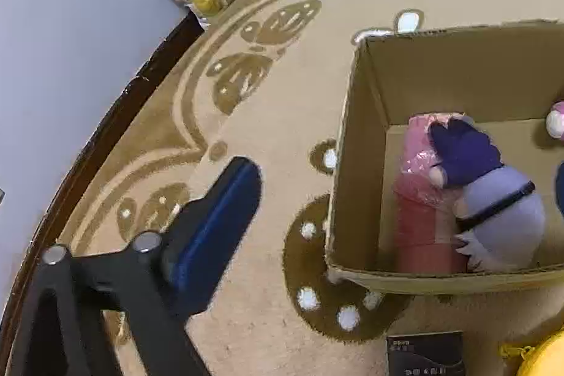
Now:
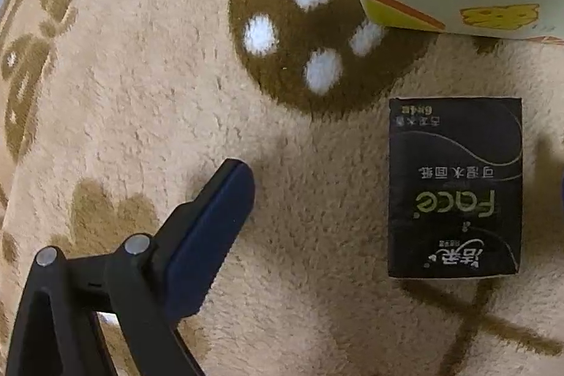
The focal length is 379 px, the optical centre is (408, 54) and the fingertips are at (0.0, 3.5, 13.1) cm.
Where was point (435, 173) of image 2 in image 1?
[413, 372]
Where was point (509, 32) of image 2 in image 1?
[459, 290]
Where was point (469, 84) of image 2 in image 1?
[435, 322]
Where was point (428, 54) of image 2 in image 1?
[410, 306]
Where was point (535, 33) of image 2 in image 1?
[477, 289]
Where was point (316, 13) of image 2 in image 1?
[341, 285]
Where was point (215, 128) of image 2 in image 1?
[284, 348]
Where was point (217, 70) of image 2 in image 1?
[282, 315]
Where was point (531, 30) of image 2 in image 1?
[474, 288]
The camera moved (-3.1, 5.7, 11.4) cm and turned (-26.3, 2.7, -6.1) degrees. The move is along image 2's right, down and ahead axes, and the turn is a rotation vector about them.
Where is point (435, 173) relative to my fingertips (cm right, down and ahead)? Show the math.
Same point in image 1: (413, 372)
Lens distortion: too large to triangulate
Depth by eye ~ 12.0 cm
Right of the camera = (x - centre x) * depth / focal length = (435 - 408) * 12.0 / 379 = 0.9 cm
Down from the camera = (y - centre y) * depth / focal length = (173 - 54) * 12.0 / 379 = 3.8 cm
From the fingertips = (right, down, depth) - fingertips = (0.9, 3.8, 12.0) - (0.0, 3.5, 13.1) = (0.9, 0.3, -1.1) cm
Between the fingers? yes
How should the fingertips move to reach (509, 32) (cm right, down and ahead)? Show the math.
Same point in image 1: (459, 290)
Lens distortion: large, but it mostly cancels out here
With the camera's turn undone = (459, 290) rotated by (26.3, -2.7, 6.1) degrees = (421, 93)
Disparity in x = 421 - 509 = -88 px
Pixels from centre = 421 - 408 = 13 px
Depth = (focal length * move right - pixels from centre * move ahead) / disparity = (379 * (-3.1) - 13 * 11.4) / (-88) = (-1174.9 - 148.2) / (-88) = -1323.1 / (-88) = 15.0 cm
Right of the camera = (x - centre x) * depth / focal length = (509 - 408) * 15.0 / 379 = 4.0 cm
Down from the camera = (y - centre y) * depth / focal length = (32 - 54) * 15.0 / 379 = -0.9 cm
From the fingertips = (right, down, depth) - fingertips = (4.0, -0.9, 15.0) - (0.0, 3.5, 13.1) = (4.0, -4.4, 1.9) cm
Between the fingers? no
